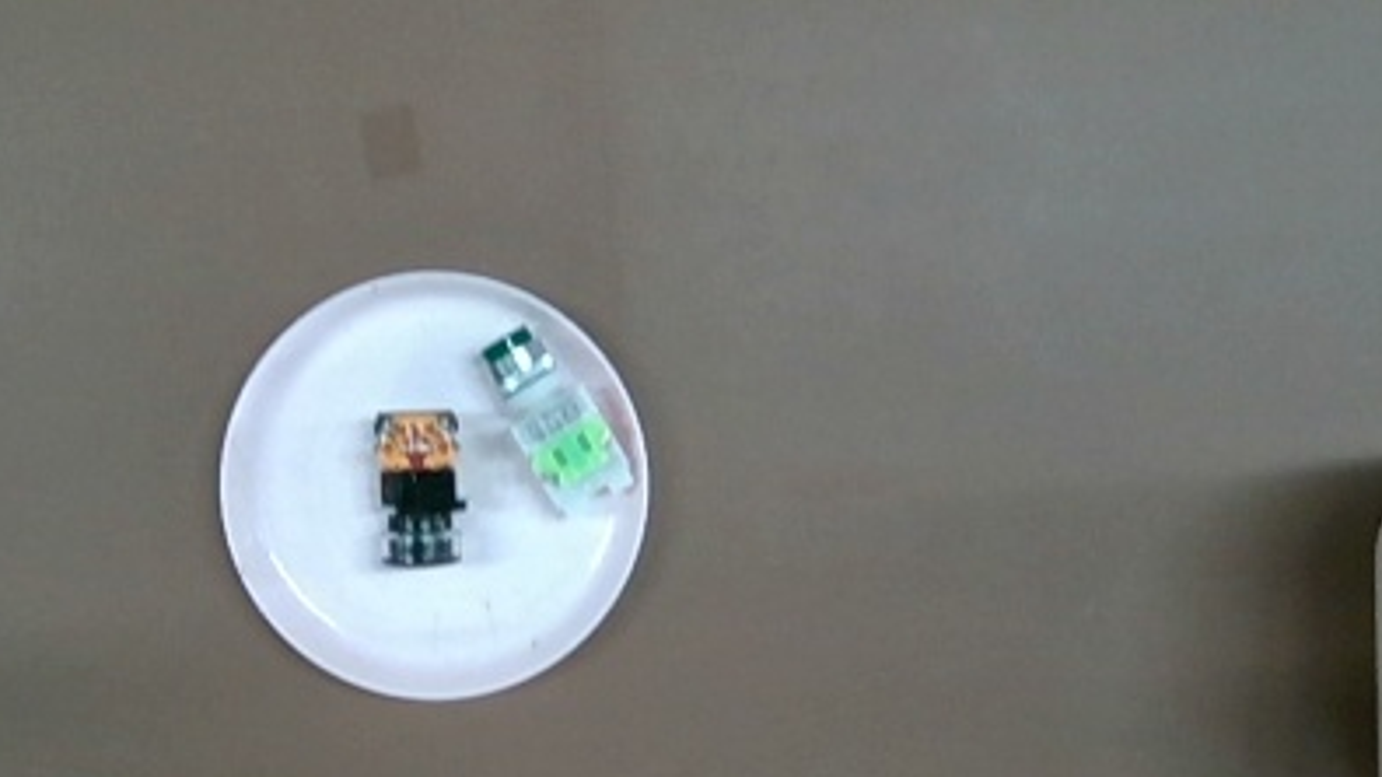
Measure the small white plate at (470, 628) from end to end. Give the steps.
True size ≈ 18.7 cm
Endpoints: (222, 486), (649, 486)
Size in the image = 649 - 222 = 427 px
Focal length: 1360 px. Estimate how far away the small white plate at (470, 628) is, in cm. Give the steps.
Depth = focal length × true size / size in the image = 1360 × 18.7 / 427 = 59.6 cm
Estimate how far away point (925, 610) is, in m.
0.616
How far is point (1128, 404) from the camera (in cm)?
61.3
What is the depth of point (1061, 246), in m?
0.607
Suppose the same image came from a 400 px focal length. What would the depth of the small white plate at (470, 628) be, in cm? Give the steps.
Depth = focal length × true size / size in the image = 400 × 18.7 / 427 = 17.5 cm
